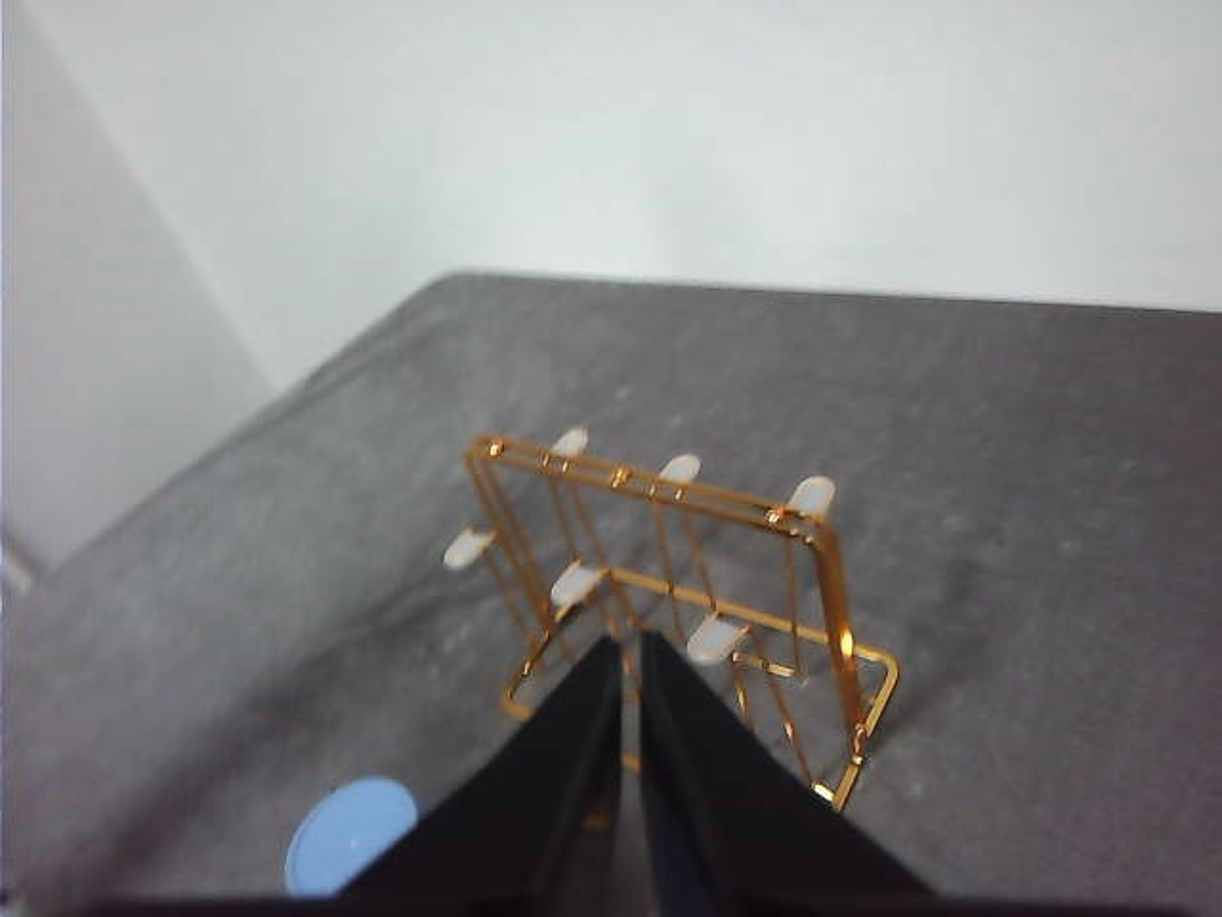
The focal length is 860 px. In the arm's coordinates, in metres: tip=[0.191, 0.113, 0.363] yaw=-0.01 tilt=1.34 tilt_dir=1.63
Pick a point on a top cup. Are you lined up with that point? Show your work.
Top cup: at (348, 833)
Where the gripper would land, going straight down: below the image
Offset right in the image ≈ -0.170 m
Offset up in the image ≈ 0.111 m
Image right, in the arm's axes = (cos(yaw), sin(yaw)) = (cos(-0.01), sin(-0.01)) = (1.000, -0.010)
Image up, in the arm's axes = (-sin(yaw), cos(yaw)) = (0.010, 1.000)
Move = offset right · image right + offset up · image up = -0.170 · (1.000, -0.010) + 0.111 · (0.010, 1.000) = (-0.169, 0.113) m
Target = tip + move = (0.191, 0.113) + (-0.169, 0.113) = (0.022, 0.226) m
Length of the move = √((-0.169)² + 0.113²) = 0.203 m
Lined up (within 0.02 m)? 0.203 ≥ 0.02, so no
